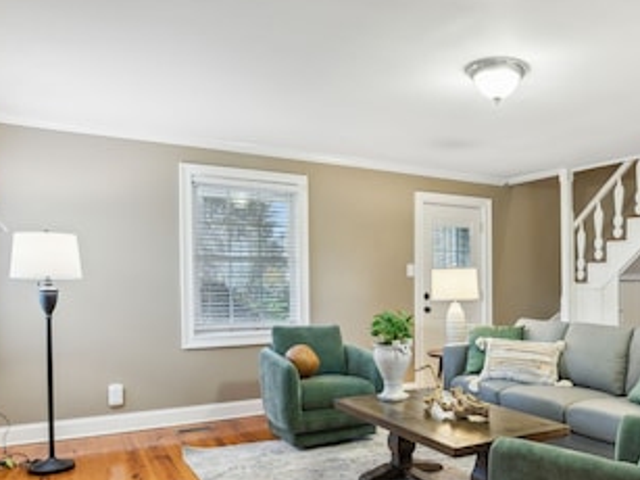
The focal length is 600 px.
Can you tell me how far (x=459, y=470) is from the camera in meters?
3.39

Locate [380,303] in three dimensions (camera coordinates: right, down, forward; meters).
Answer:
(0.62, 0.63, 5.83)

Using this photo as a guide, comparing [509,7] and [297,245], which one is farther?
[297,245]

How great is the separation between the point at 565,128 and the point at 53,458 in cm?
423

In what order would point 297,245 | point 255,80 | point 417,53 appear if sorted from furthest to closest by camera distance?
point 297,245 → point 255,80 → point 417,53

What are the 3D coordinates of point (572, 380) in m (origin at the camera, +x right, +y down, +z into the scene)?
(1.77, 0.98, 3.87)

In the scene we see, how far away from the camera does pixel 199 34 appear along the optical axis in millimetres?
3183

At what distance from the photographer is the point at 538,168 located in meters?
5.96

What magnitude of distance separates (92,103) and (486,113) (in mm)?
2626

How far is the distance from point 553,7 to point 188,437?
12.4 feet

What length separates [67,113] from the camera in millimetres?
4735

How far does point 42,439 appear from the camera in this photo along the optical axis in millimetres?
4690

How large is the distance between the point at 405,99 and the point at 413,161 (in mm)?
1999

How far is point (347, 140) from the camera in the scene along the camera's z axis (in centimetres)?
515

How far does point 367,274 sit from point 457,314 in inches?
41.3

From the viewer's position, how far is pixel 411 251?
600cm

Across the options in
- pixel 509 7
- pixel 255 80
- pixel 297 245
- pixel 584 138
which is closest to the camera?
pixel 509 7

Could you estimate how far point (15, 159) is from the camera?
4841 millimetres

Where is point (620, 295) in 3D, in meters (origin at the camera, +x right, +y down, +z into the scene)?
(2.90, 0.52, 5.34)

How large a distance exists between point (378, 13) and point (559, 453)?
6.68 ft

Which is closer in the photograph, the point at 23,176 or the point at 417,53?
the point at 417,53

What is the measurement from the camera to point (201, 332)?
523 centimetres

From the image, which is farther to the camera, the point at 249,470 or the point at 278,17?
the point at 249,470
